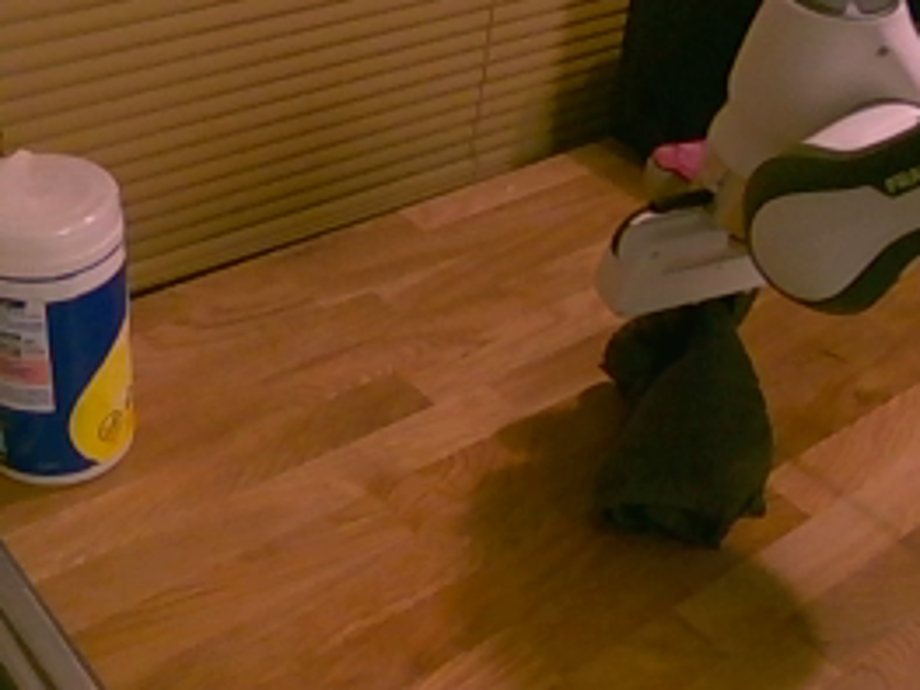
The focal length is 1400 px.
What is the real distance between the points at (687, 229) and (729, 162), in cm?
5.4
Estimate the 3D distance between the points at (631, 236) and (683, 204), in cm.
4.0
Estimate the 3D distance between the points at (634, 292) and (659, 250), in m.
0.039
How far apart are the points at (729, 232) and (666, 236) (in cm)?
4.9
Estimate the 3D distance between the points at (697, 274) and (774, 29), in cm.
19.5
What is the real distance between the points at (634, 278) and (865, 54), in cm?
21.4
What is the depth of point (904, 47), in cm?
80.4
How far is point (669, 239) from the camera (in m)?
0.914
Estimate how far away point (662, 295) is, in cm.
95.8
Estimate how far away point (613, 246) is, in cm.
94.5
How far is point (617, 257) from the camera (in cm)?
94.1
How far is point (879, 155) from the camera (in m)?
0.722
